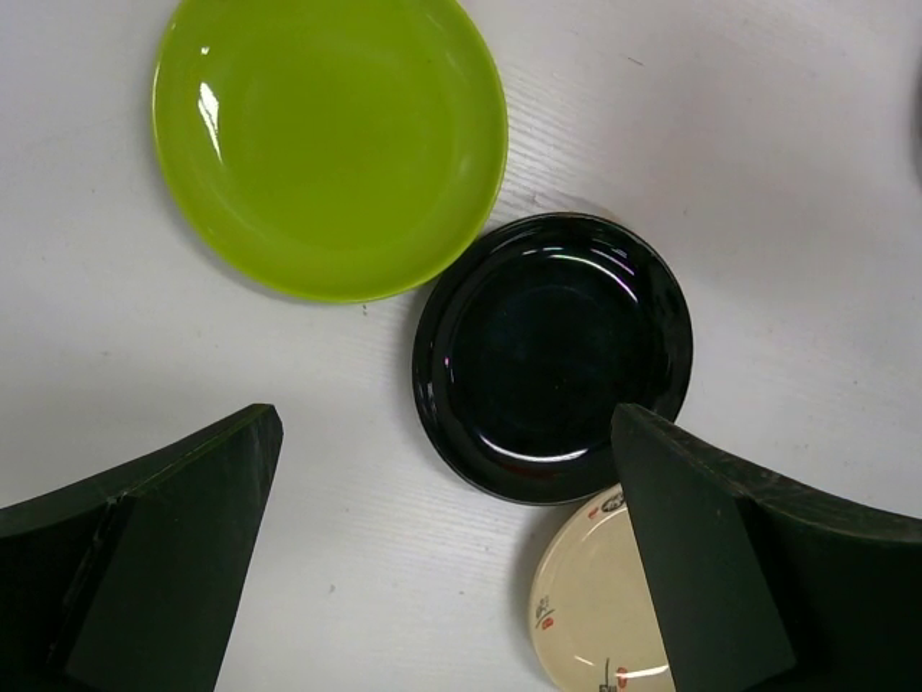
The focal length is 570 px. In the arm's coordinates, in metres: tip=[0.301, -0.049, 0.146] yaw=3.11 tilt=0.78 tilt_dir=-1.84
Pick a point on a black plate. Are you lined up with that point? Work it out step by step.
Black plate: at (558, 323)
Where the gripper would land if lowered vertically: (392, 351)
Offset right in the picture ≈ 0.085 m
Offset up in the picture ≈ 0.012 m
Picture right, in the arm's axes = (cos(yaw), sin(yaw)) = (cos(3.11), sin(3.11)) = (-1.000, 0.032)
Picture up, in the arm's axes = (-sin(yaw), cos(yaw)) = (-0.032, -1.000)
Move = offset right × picture right + offset up × picture up = 0.085 × (-1.000, 0.032) + 0.012 × (-0.032, -1.000) = (-0.085, -0.009) m
New position = tip + move = (0.301, -0.049) + (-0.085, -0.009) = (0.216, -0.058) m
Distance to move = √((-0.085)² + (-0.009)²) = 0.085 m
Lined up (within 0.02 m)? 0.085 ≥ 0.02, so no
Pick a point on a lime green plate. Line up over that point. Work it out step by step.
Lime green plate: at (332, 130)
Where the gripper would land if lowered vertically: (392, 351)
Offset right in the picture ≈ -0.026 m
Offset up in the picture ≈ 0.101 m
Picture right, in the arm's axes = (cos(yaw), sin(yaw)) = (cos(3.11), sin(3.11)) = (-1.000, 0.032)
Picture up, in the arm's axes = (-sin(yaw), cos(yaw)) = (-0.032, -1.000)
Move = offset right × picture right + offset up × picture up = -0.026 × (-1.000, 0.032) + 0.101 × (-0.032, -1.000) = (0.023, -0.102) m
New position = tip + move = (0.301, -0.049) + (0.023, -0.102) = (0.324, -0.151) m
Distance to move = √(0.023² + (-0.102)²) = 0.105 m
Lined up already (within 0.02 m)? 0.105 ≥ 0.02, so no
